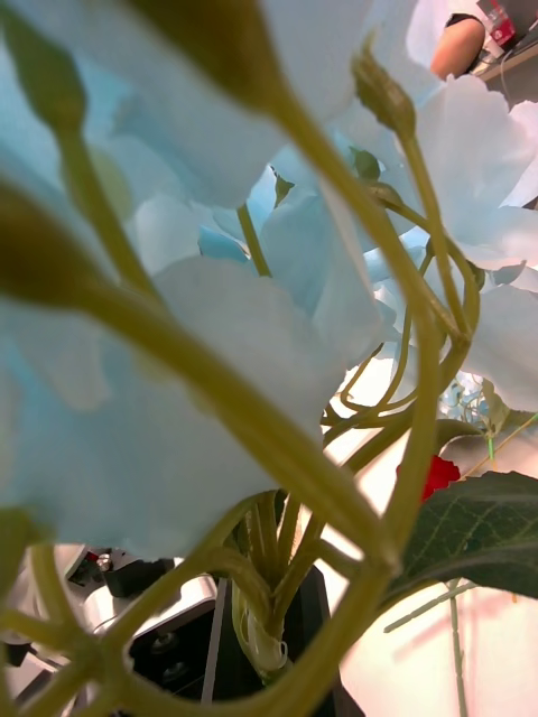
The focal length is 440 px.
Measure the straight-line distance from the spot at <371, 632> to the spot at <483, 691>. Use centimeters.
Best guess: 13.2cm.
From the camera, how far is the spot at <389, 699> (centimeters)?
Somewhere near 41.1cm.
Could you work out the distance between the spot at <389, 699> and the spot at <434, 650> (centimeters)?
About 6.3cm.
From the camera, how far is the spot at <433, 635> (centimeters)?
Approximately 42.2cm.
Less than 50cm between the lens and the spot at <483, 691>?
Yep.
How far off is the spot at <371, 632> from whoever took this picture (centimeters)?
About 47.3cm.
